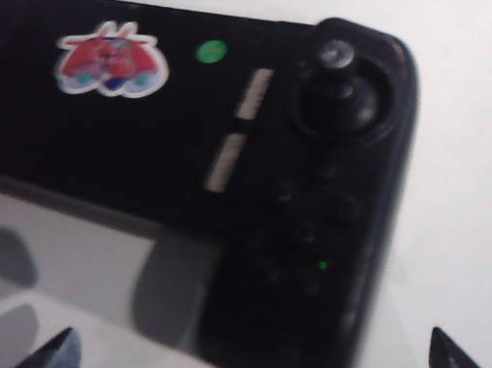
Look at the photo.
Prompt: To have my jaws aim straight at the controller, which way in my camera view: up or down?
Response: Aiming the end effector at the controller requires, in the camera image, a move up.

Prompt: Give me the range from the camera to the controller.
Response: In camera coordinates, the controller has a depth of 13.2 cm.

